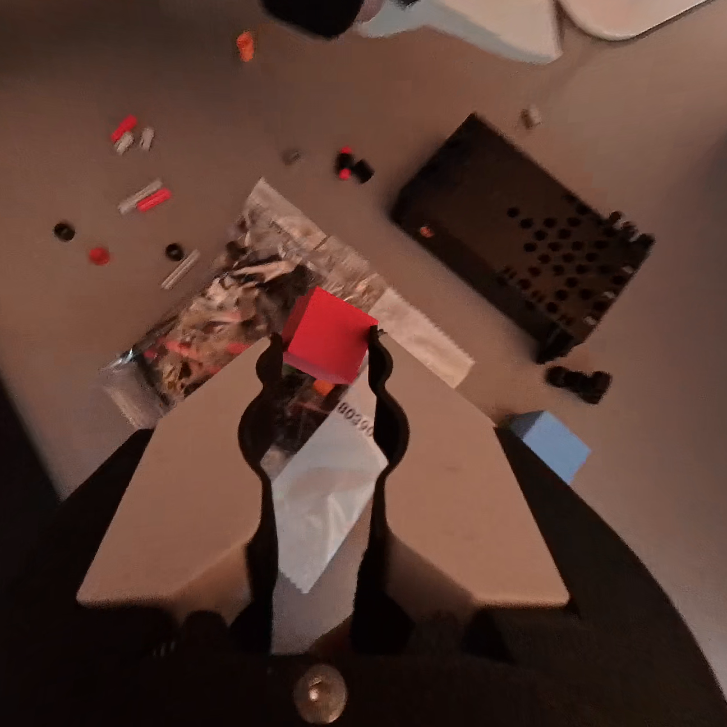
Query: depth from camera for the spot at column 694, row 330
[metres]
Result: about 0.246m
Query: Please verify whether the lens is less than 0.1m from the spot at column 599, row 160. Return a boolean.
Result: false
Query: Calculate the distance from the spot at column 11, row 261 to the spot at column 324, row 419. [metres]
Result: about 0.158m
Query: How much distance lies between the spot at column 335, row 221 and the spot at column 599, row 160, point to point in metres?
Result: about 0.147m
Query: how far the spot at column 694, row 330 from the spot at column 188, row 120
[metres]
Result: about 0.275m
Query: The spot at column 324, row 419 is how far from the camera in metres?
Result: about 0.196m
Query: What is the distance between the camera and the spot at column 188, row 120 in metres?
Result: about 0.221m
